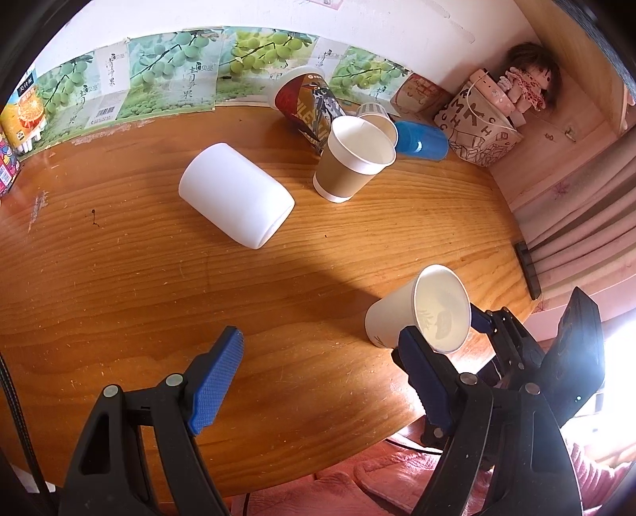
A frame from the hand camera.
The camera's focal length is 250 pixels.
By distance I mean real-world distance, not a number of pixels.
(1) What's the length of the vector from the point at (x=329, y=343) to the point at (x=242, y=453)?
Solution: 131 millimeters
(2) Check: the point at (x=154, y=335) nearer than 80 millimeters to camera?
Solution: no
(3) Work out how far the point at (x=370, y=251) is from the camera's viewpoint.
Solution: 271 millimeters
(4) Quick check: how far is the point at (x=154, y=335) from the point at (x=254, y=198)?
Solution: 141 millimeters
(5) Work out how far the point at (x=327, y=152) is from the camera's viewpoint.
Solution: 224 millimeters
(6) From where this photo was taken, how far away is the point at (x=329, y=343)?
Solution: 217 millimeters
